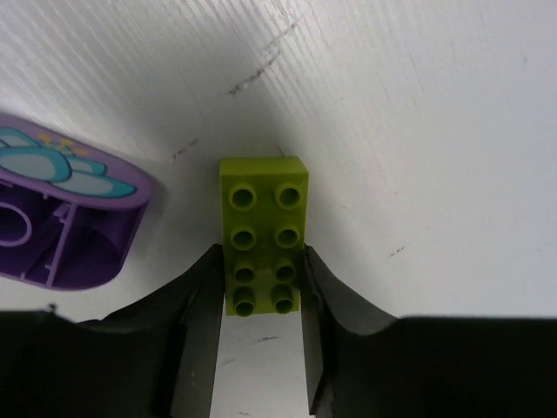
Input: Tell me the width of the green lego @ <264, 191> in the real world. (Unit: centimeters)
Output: 3.0 cm, roughly.
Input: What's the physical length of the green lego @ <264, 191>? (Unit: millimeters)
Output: Around 64 mm long.
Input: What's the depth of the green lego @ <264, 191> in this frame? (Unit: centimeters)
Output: About 12.0 cm.
